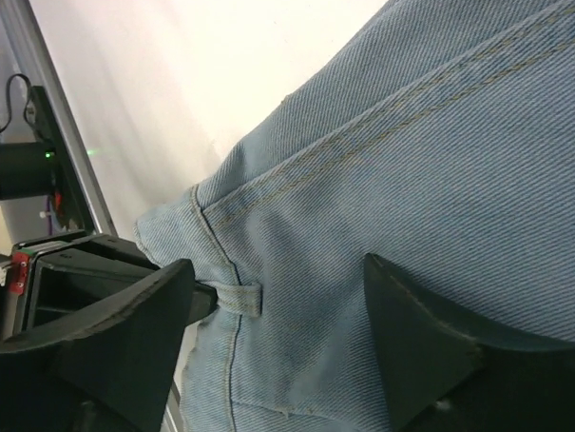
Operator: Looking at this photo, what's the depth of the spot at (116, 356) in meters? Tell me briefly.
Robot: About 0.085m from the camera.
Operator: What distance is the spot at (465, 71) from the camera at in meters? Tell me briefly.
Robot: 0.101m from the camera.
Operator: Work out how far the spot at (53, 244) is from the spot at (412, 29). Give it in meters. Tell me briefly.
Robot: Looks like 0.201m.
Operator: The spot at (53, 244) and the spot at (361, 373): which one is nearer to the camera? Answer in a sentence.
Robot: I'd say the spot at (361, 373).
Operator: At what distance from the camera does the spot at (412, 29) appear in meters? Answer in a sentence.
Robot: The camera is 0.107m from the spot at (412, 29).
